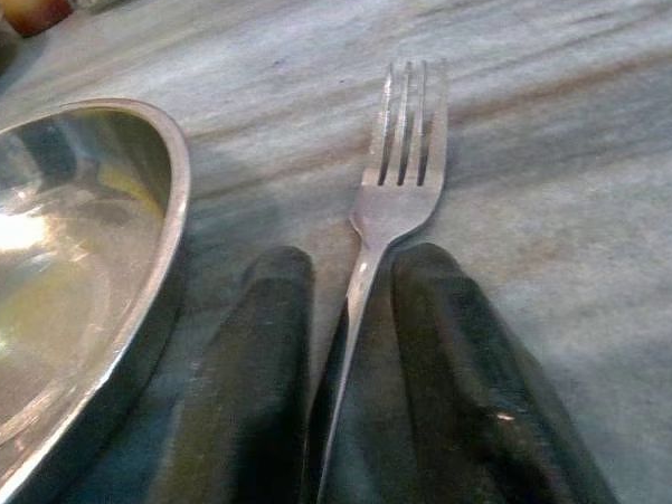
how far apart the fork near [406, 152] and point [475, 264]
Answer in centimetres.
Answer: 4.3 cm
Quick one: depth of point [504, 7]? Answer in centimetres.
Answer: 16.0 cm
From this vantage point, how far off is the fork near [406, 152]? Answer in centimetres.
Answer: 12.7 cm
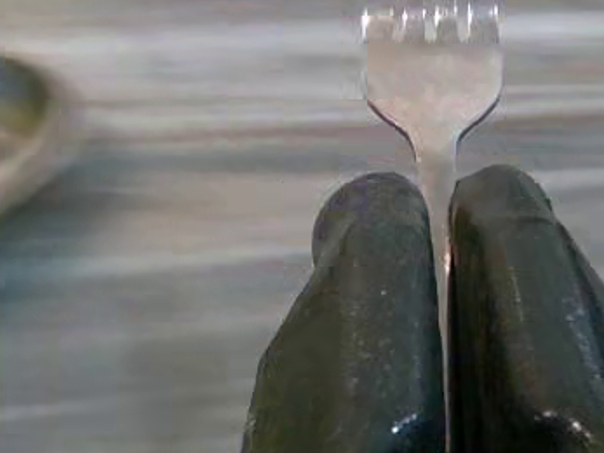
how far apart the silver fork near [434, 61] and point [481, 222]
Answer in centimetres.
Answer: 5.6 cm
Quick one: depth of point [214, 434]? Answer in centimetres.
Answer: 17.7 cm
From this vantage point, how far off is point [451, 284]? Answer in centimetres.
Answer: 8.0 cm
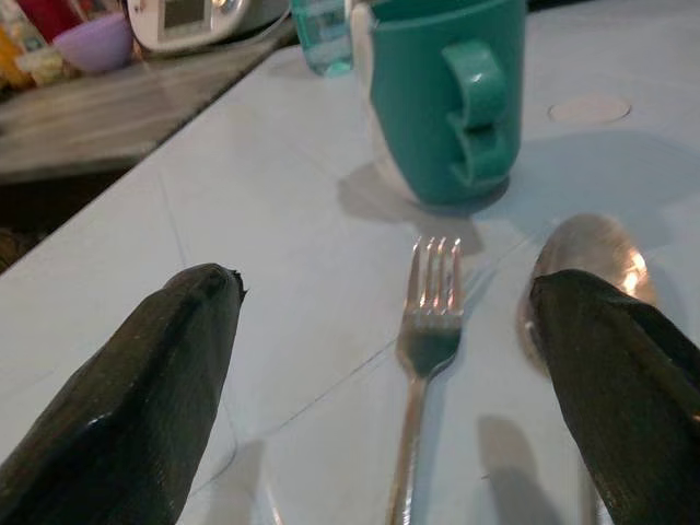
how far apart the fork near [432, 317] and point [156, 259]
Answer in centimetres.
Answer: 17.1 cm
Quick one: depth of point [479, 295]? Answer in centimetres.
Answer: 17.7 cm
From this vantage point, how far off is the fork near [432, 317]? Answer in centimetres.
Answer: 17.1 cm
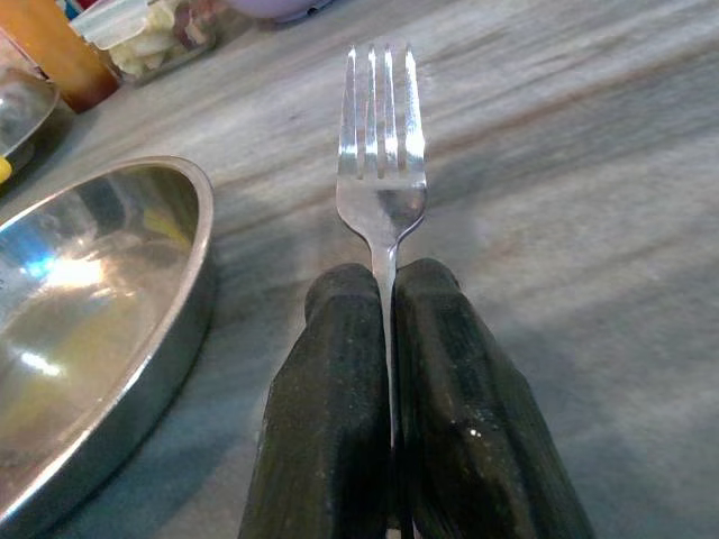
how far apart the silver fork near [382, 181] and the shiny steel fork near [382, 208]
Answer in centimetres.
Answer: 1.1 cm
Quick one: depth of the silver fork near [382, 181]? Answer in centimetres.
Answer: 14.0 cm
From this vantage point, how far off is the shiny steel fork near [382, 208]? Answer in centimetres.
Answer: 13.4 cm
